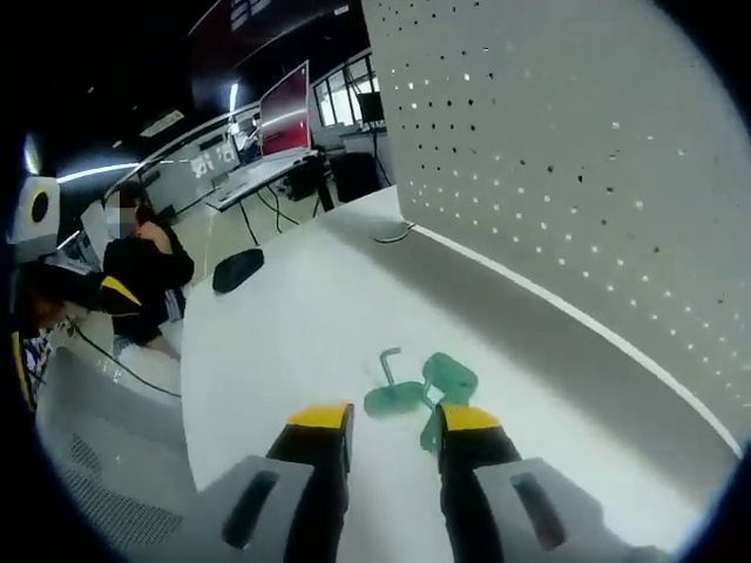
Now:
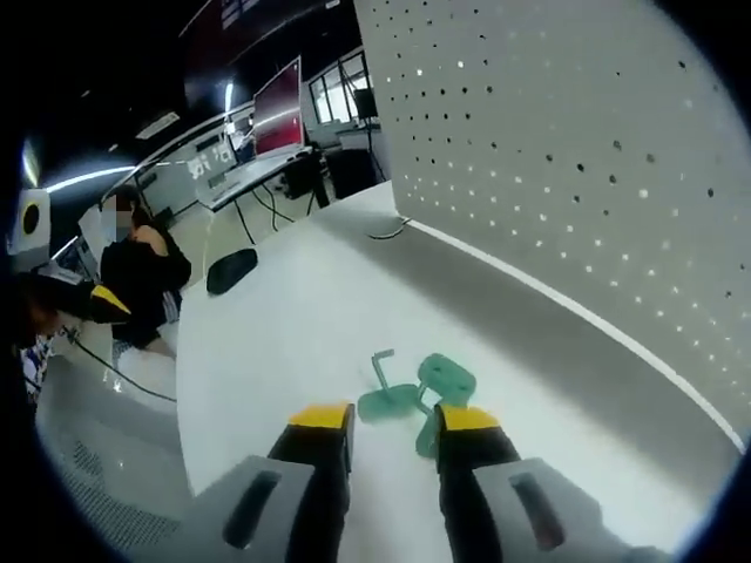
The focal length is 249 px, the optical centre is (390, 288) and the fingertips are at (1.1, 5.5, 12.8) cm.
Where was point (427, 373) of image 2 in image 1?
[431, 371]
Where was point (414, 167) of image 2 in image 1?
[420, 173]
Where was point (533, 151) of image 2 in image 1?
[534, 162]
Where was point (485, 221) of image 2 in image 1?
[487, 228]
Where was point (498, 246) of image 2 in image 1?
[499, 252]
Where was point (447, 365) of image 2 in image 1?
[450, 364]
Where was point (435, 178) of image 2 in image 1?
[440, 185]
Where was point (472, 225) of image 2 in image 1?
[475, 232]
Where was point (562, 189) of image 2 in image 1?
[561, 198]
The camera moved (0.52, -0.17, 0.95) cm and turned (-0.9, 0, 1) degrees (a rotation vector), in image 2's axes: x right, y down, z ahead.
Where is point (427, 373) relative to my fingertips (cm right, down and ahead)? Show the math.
Same point in image 1: (431, 371)
Lens distortion: small
Without the rotation = (431, 371) rotated by (0.9, 0, -1) degrees = (432, 366)
Disparity in y = 366 - 373 = -7 px, too small to triangulate
Depth by eye ≈ 17.3 cm
Right of the camera ≈ 2.7 cm
Down from the camera ≈ 6.2 cm
Offset = (right, down, depth) - fingertips = (2.7, 6.2, 17.3) - (1.1, 5.5, 12.8) = (1.6, 0.7, 4.5) cm
If I closed now, would that point be between the fingertips? no
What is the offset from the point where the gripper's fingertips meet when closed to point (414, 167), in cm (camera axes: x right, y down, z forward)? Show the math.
Same point in image 1: (420, 173)
Lens distortion: small
Without the rotation = (420, 173) rotated by (0.9, 0, -1) degrees = (418, 168)
Disparity in x = 418 - 414 = 4 px, too small to triangulate
Depth by eye ≈ 27.0 cm
Right of the camera ≈ 2.8 cm
Down from the camera ≈ -14.5 cm
Offset = (right, down, depth) - fingertips = (2.8, -14.5, 27.0) - (1.1, 5.5, 12.8) = (1.7, -20.0, 14.2) cm
If I closed now, would that point be between the fingertips? no
